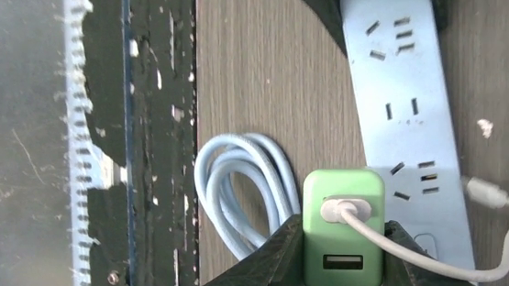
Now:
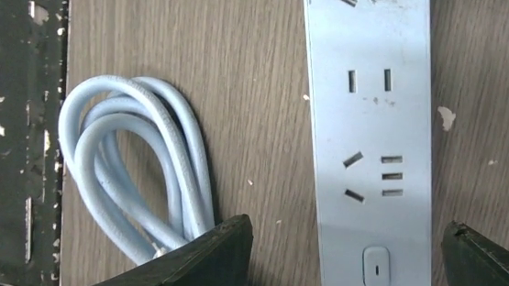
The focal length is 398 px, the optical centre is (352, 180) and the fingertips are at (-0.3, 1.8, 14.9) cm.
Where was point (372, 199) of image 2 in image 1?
[416, 197]
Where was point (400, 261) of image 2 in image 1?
[444, 245]
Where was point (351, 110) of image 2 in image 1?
[391, 132]
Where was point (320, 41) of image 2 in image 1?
[362, 87]
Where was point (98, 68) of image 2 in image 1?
[218, 134]
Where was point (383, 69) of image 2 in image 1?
[411, 99]
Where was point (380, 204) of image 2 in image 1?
[422, 200]
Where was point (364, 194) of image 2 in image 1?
[409, 194]
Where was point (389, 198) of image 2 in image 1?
[428, 195]
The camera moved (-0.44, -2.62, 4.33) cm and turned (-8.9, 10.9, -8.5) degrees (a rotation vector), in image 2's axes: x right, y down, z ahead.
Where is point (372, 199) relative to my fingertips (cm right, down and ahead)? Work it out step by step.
Match in image 1: (416, 197)
Lens distortion: small
Corrected for the turn = (416, 197) rotated by (8.9, -10.9, 8.5) degrees = (341, 139)
Shift in y = 139 − 199 = -60 px
Pixels from centre = 139 − 180 = -41 px
Depth = (focal length × move down − pixels from centre × move ahead) / shift = (398 × (-2.62) − (-41) × 4.33) / (-60) = (-1042.76 − (-177.53)) / (-60) = -865.23 / (-60) = 14.4 cm
Right of the camera = (x − centre x) × depth / focal length = (372 − 352) × 14.4 / 398 = 0.7 cm
Down from the camera = (y − centre y) × depth / focal length = (199 − 180) × 14.4 / 398 = 0.7 cm
Offset = (right, down, depth) − fingertips = (0.7, 0.7, 14.4) − (-0.3, 1.8, 14.9) = (1.0, -1.1, -0.5) cm
Between the fingers? maybe
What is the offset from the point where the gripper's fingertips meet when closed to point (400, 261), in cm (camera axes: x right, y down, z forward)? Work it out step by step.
Match in image 1: (444, 245)
Lens distortion: small
Corrected for the turn = (444, 245) rotated by (8.9, -10.9, 8.5) degrees = (360, 189)
Shift in y = 189 − 261 = -72 px
Pixels from centre = 189 − 180 = 9 px
Depth = (focal length × move down − pixels from centre × move ahead) / shift = (398 × (-2.62) − 9 × 4.33) / (-72) = (-1042.76 − 38.97) / (-72) = -1081.73 / (-72) = 15.0 cm
Right of the camera = (x − centre x) × depth / focal length = (400 − 352) × 15.0 / 398 = 1.8 cm
Down from the camera = (y − centre y) × depth / focal length = (261 − 180) × 15.0 / 398 = 3.1 cm
Offset = (right, down, depth) − fingertips = (1.8, 3.1, 15.0) − (-0.3, 1.8, 14.9) = (2.1, 1.3, 0.1) cm
Between the fingers? maybe
